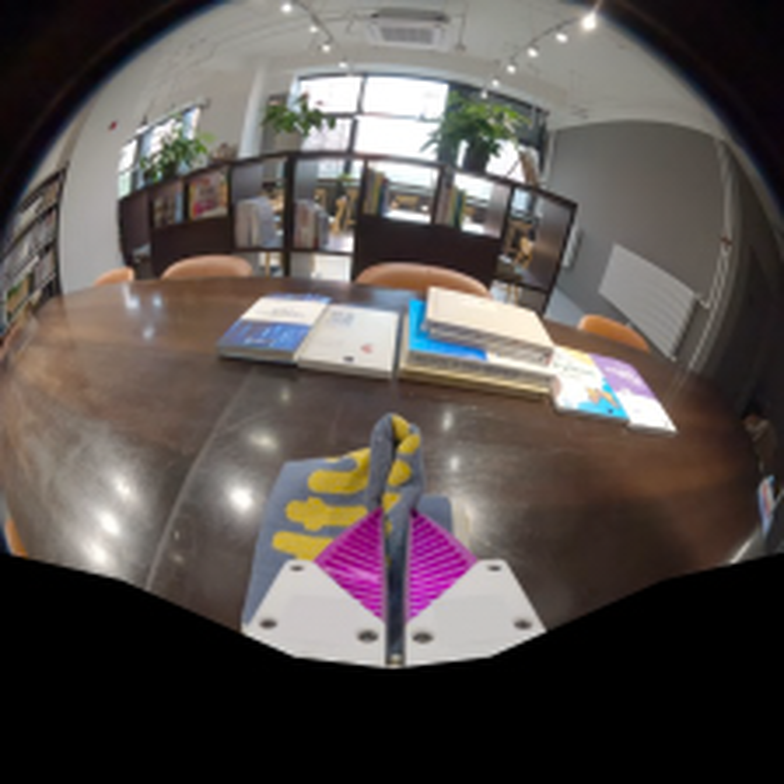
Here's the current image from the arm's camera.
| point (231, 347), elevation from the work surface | 0.023 m |
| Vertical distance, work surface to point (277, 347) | 0.032 m |
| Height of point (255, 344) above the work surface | 0.031 m |
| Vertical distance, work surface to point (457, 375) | 0.023 m |
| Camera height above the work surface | 0.287 m |
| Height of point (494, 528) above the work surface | 0.000 m |
